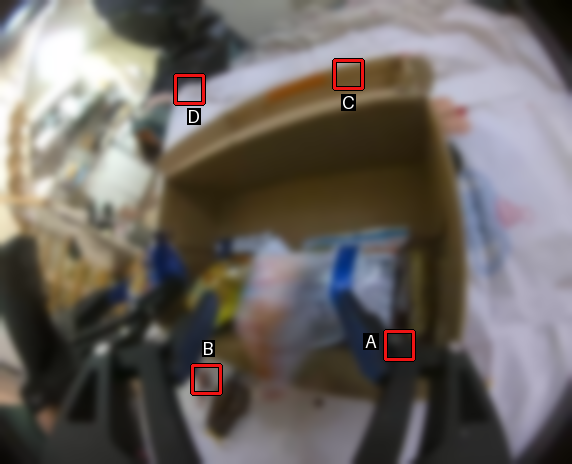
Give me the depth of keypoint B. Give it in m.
about 0.252 m

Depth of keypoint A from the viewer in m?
about 0.066 m

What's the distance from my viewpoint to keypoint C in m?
about 0.226 m

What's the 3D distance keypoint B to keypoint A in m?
about 0.285 m

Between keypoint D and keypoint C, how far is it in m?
about 0.466 m

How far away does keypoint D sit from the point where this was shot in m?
about 0.477 m

